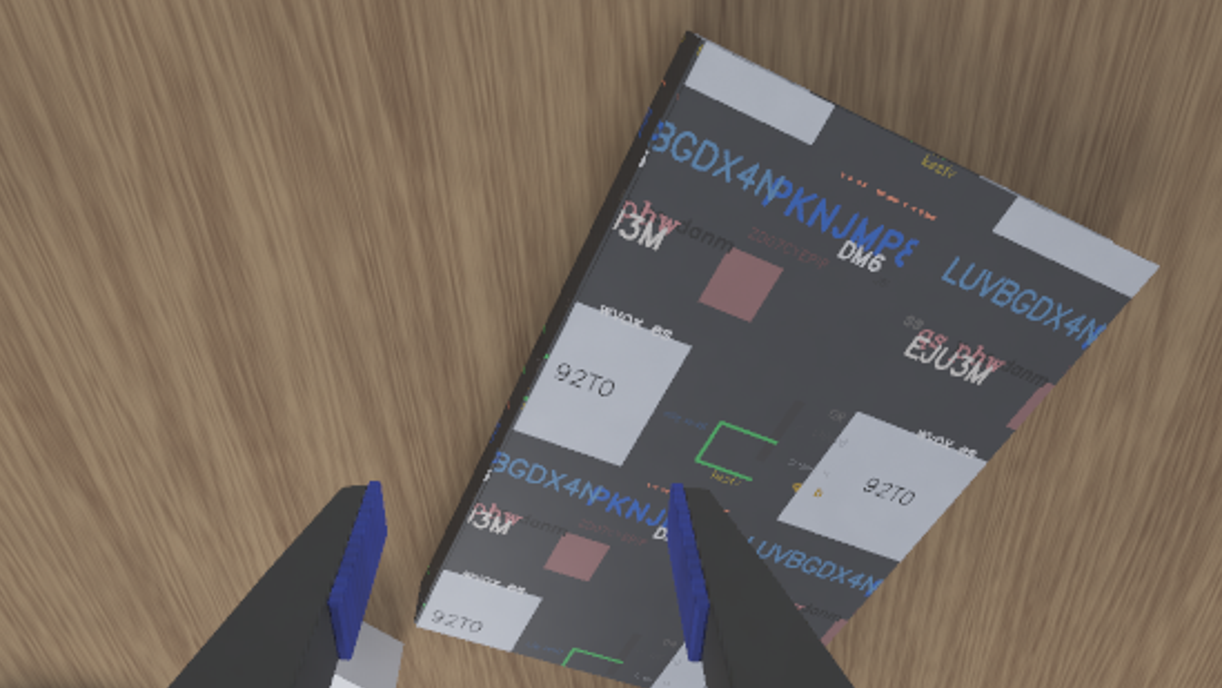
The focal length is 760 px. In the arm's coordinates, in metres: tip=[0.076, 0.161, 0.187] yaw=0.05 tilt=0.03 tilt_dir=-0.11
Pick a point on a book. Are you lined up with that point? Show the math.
Book: at (762, 370)
Where the gripper would land: (530, 235)
Error right in the picture: about 0.067 m
Error up in the picture: about -0.034 m
Picture right, in the arm's axes = (cos(yaw), sin(yaw)) = (cos(0.05), sin(0.05)) = (0.999, 0.050)
Picture up, in the arm's axes = (-sin(yaw), cos(yaw)) = (-0.050, 0.999)
Move = error right * picture right + error up * picture up = 0.067 * (0.999, 0.050) + (-0.034) * (-0.050, 0.999) = (0.069, -0.031) m
Target = tip + move = (0.076, 0.161) + (0.069, -0.031) = (0.145, 0.130) m
Distance to move = sqrt(0.069^2 + (-0.031)^2) = 0.076 m
Lined up (within 0.02 m)? 0.076 >= 0.02, so no
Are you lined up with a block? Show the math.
Block: at (363, 682)
Where the gripper would land: (530, 235)
Error right in the picture: about -0.063 m
Error up in the picture: about -0.162 m
Picture right, in the arm's axes = (cos(yaw), sin(yaw)) = (cos(0.05), sin(0.05)) = (0.999, 0.050)
Picture up, in the arm's axes = (-sin(yaw), cos(yaw)) = (-0.050, 0.999)
Move = error right * picture right + error up * picture up = -0.063 * (0.999, 0.050) + (-0.162) * (-0.050, 0.999) = (-0.055, -0.165) m
Target = tip + move = (0.076, 0.161) + (-0.055, -0.165) = (0.021, -0.004) m
Distance to move = sqrt((-0.055)^2 + (-0.165)^2) = 0.174 m
Lined up (within 0.02 m)? 0.174 >= 0.02, so no
